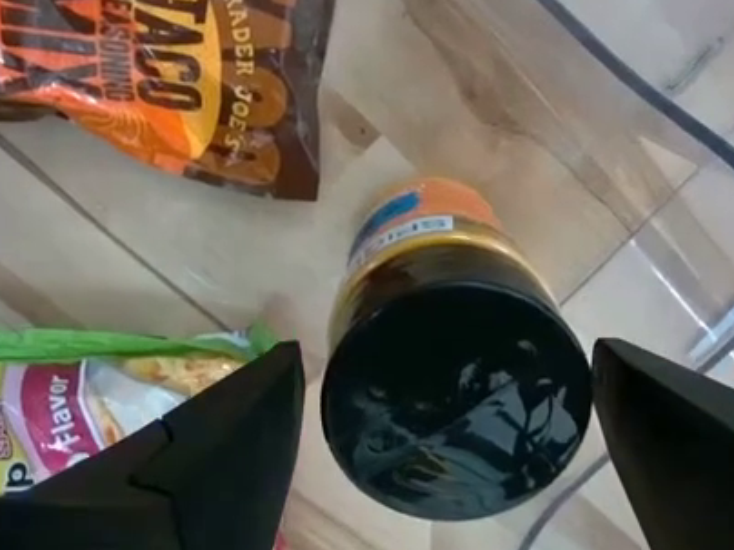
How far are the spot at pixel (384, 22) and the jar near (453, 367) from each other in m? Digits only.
0.125
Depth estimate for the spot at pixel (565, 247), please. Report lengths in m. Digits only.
0.199
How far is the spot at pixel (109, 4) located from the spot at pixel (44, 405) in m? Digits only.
0.115
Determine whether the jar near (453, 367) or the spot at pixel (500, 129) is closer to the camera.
jar near (453, 367)
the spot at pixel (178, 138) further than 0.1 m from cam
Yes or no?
yes
